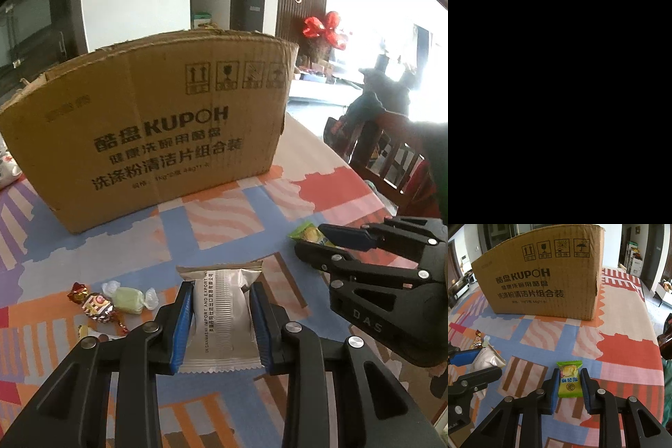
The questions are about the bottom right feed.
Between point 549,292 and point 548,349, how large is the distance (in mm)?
83

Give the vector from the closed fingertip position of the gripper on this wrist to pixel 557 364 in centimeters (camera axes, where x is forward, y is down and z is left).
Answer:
(0.2, -0.9, 1.7)

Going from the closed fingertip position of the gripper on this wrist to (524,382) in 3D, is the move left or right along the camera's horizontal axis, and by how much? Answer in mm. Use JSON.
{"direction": "left", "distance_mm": 61}

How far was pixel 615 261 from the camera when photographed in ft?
2.93

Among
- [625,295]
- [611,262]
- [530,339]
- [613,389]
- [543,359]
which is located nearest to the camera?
[613,389]

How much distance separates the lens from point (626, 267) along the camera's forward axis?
2.50 m

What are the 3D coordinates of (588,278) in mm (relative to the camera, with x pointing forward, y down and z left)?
(112, -70, -33)

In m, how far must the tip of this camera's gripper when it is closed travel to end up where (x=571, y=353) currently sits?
0.03

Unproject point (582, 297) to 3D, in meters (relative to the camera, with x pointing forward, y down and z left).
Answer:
(0.139, -0.053, -0.030)

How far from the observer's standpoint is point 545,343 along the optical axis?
158 millimetres

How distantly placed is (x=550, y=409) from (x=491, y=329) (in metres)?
0.21

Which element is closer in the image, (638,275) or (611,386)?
(611,386)

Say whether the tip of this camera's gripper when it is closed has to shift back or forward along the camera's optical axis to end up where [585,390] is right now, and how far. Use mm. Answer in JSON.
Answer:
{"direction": "back", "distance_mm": 44}

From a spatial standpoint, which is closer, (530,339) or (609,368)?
(609,368)

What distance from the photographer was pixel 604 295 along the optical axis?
225 millimetres

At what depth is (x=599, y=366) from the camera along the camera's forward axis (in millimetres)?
126

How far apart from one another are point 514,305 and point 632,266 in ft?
11.52

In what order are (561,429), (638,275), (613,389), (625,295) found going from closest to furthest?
(561,429)
(613,389)
(625,295)
(638,275)

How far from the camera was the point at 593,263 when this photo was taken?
3.70 inches

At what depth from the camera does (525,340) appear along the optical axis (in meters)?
0.17

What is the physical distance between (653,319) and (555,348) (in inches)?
67.86

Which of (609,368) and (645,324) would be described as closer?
(609,368)

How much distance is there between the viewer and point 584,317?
170mm

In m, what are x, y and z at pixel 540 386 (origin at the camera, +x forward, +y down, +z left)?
(0.119, 0.062, 0.025)

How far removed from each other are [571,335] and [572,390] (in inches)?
3.31

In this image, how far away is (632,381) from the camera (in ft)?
0.34
